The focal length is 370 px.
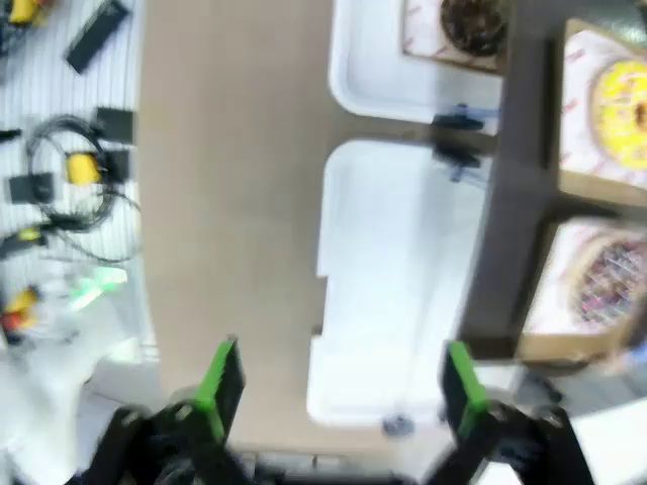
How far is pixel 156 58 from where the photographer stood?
1.284 feet

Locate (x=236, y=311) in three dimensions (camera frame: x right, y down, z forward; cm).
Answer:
(-13.3, 9.1, 53.6)

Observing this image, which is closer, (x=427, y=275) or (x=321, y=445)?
(x=427, y=275)

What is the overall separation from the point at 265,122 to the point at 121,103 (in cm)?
31.0

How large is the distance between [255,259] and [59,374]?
1.289ft

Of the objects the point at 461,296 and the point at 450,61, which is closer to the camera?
the point at 450,61

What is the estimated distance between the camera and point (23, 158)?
0.546 m

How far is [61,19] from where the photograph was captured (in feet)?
1.517

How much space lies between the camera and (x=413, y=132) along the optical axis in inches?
17.17

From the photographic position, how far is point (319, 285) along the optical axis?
20.53 inches

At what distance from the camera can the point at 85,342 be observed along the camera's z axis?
0.559m

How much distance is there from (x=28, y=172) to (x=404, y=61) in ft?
2.333

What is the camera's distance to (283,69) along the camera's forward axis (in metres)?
0.407

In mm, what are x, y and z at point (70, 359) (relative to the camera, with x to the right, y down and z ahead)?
(-439, 186, 506)

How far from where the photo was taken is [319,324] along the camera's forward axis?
21.53 inches

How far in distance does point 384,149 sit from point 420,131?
0.056 m

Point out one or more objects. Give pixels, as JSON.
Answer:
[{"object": "sprinkle donut", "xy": [607, 278]}]
